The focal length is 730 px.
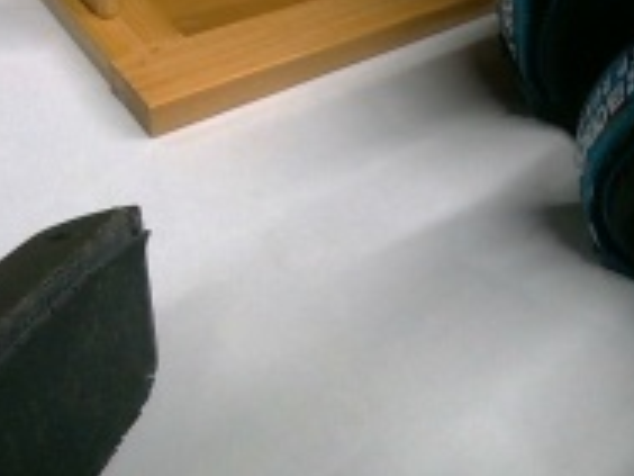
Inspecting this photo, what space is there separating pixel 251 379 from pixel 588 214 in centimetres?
7.9

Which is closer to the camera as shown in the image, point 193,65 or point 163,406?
point 163,406

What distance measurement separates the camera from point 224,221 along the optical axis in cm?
17.1

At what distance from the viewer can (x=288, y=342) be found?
0.506 feet

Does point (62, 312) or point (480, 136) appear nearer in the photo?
point (62, 312)

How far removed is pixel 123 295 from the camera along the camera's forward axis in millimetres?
86

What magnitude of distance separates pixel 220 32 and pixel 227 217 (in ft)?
0.182

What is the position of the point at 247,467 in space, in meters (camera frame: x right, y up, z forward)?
(-0.012, -0.041, 0.138)

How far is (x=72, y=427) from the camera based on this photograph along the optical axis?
0.259 feet

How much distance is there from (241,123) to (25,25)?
0.065 metres

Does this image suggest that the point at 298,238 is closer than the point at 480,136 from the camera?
Yes

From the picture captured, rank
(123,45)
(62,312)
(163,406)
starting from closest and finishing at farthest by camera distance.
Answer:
1. (62,312)
2. (163,406)
3. (123,45)

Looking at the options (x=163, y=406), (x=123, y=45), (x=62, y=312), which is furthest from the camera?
(x=123, y=45)

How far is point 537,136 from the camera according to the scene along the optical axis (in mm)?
200

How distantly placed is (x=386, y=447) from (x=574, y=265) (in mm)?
67

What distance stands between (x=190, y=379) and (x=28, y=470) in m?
0.075

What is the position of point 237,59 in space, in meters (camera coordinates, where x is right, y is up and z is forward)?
(-0.020, 0.046, 0.190)

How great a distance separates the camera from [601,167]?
14.4cm

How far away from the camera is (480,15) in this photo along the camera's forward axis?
230 millimetres

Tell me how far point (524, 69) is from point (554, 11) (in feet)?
0.077

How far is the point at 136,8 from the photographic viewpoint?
0.198m

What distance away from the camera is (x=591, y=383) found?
153 millimetres

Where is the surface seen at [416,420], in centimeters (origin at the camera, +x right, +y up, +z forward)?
(2.0, -3.6, 14.6)
